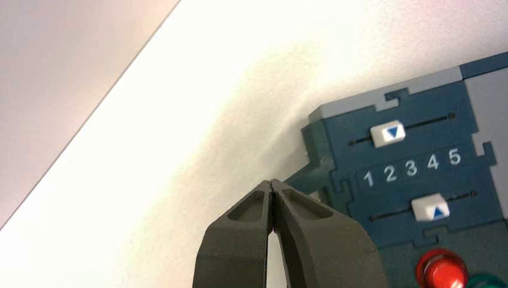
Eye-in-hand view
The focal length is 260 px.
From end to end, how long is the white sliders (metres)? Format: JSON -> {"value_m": 0.024}
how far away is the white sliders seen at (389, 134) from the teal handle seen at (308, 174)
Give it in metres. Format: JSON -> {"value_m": 0.066}
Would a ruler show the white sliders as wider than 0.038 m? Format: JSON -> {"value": false}
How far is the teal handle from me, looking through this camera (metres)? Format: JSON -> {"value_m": 0.201}
